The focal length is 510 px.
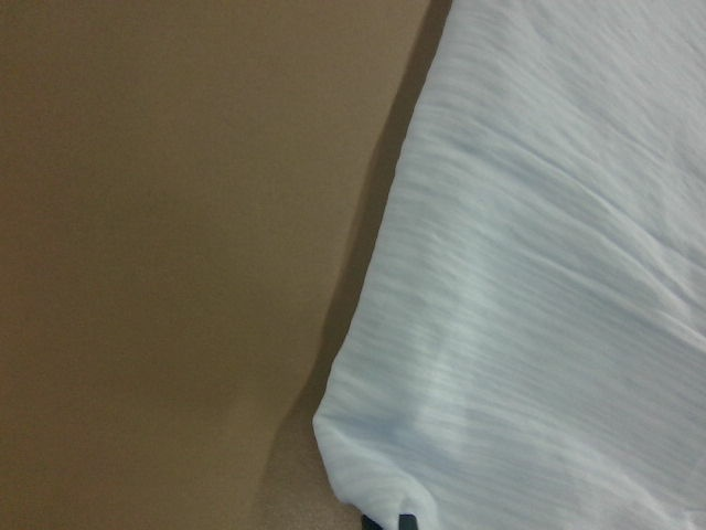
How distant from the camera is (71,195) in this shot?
15.0cm

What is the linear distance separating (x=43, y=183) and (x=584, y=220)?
7.01 inches

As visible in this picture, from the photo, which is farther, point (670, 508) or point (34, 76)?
point (670, 508)

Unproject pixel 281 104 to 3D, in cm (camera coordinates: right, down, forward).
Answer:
(-2.3, -5.3, 16.5)

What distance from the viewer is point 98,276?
0.497 feet

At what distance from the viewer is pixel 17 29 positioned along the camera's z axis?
0.147 meters

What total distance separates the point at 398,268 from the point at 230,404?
69mm

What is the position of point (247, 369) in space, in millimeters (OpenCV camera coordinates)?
(-33, 32, 162)

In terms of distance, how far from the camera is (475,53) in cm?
17.8

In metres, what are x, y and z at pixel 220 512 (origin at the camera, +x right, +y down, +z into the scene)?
(-0.041, 0.076, 0.159)

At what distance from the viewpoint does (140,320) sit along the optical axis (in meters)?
0.154

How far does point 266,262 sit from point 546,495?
13.0 centimetres

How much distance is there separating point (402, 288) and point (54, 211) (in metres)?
0.108

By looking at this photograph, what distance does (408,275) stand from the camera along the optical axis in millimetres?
171

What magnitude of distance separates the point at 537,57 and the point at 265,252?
4.67 inches

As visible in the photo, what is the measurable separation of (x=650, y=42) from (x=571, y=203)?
0.074m

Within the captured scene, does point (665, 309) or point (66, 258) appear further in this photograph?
point (665, 309)

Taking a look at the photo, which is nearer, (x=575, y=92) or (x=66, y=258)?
(x=66, y=258)

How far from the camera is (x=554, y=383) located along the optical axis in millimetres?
185

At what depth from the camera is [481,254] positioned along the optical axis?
177 mm

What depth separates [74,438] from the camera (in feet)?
0.491
